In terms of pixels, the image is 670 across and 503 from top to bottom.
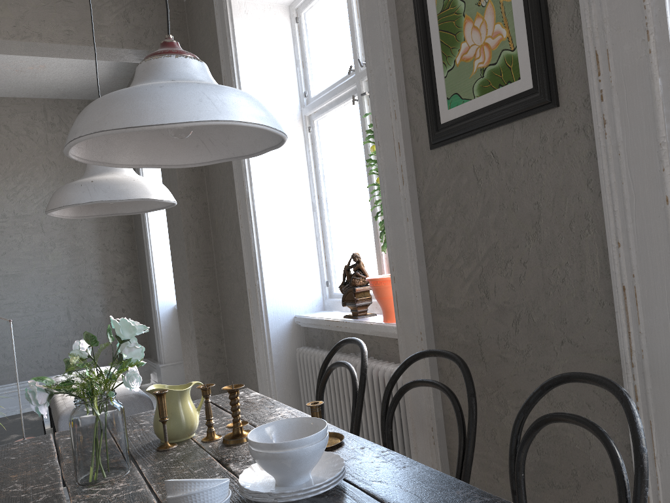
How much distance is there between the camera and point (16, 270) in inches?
241

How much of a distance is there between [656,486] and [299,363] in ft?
7.39

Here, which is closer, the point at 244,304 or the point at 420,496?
the point at 420,496

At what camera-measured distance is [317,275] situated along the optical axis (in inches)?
138

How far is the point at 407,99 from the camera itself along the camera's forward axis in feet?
6.54

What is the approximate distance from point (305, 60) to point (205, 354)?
209 cm

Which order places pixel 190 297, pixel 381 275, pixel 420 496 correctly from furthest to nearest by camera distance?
1. pixel 190 297
2. pixel 381 275
3. pixel 420 496

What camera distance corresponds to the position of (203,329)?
4.05m

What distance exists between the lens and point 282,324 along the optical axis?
3382 mm

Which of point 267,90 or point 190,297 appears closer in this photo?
point 267,90

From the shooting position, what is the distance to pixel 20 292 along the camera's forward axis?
20.1ft

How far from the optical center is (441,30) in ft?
5.89

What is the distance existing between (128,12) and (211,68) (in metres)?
0.76

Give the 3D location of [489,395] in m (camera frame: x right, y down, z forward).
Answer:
(0.40, 0.44, 1.78)

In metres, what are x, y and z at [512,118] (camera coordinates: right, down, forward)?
(0.42, -0.36, 1.58)

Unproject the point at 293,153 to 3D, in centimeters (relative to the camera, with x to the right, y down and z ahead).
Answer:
(-40, -59, 348)

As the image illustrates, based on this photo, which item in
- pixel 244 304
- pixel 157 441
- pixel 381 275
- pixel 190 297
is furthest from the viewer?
pixel 190 297

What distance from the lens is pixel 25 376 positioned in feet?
20.0

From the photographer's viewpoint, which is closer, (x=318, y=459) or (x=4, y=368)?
(x=318, y=459)

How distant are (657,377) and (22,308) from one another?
21.2 feet

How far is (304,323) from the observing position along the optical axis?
3306 mm

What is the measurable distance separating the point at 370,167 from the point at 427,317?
1154mm

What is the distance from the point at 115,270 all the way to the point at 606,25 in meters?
6.33
